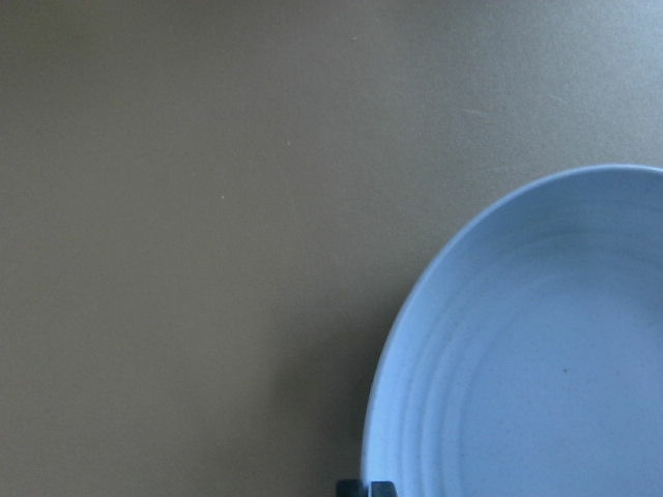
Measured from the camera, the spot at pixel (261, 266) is 18.5 cm away.
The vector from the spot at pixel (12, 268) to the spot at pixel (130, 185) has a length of 4.9 cm.
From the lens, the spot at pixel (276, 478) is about 17.2 cm away.
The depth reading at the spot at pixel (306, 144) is 19.8 cm.
